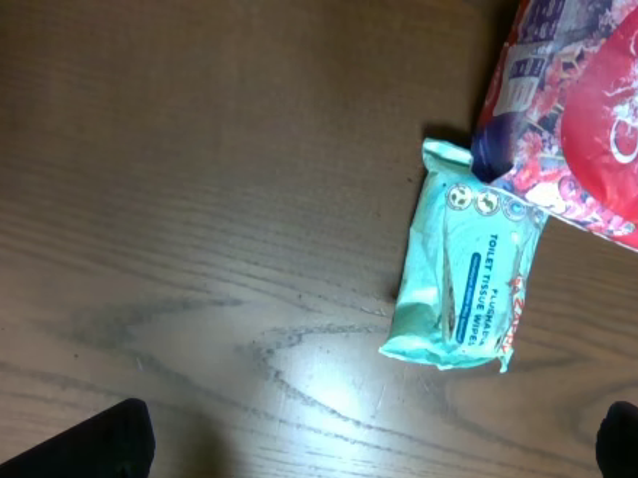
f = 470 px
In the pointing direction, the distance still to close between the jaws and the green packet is 0.159 metres.
